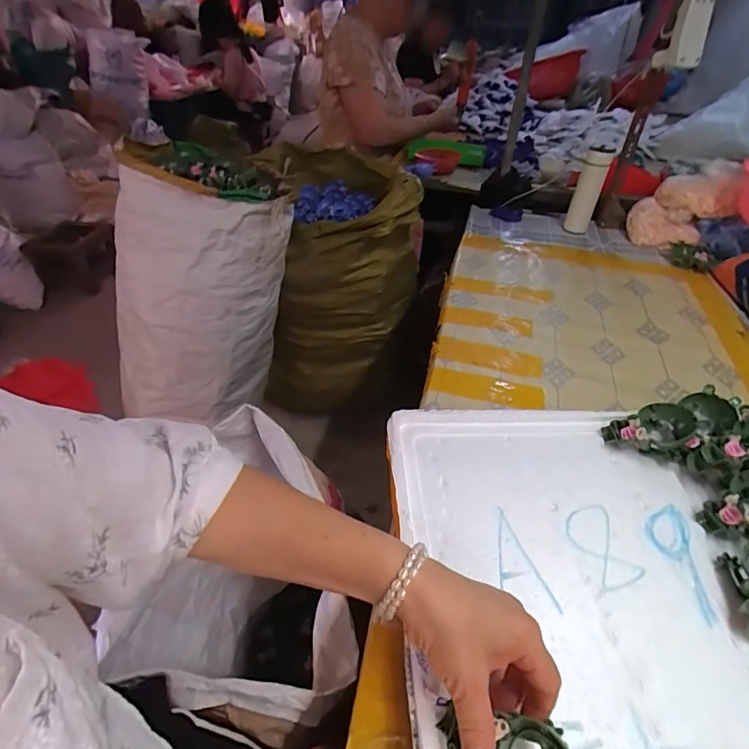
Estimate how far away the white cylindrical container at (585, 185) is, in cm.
104.1
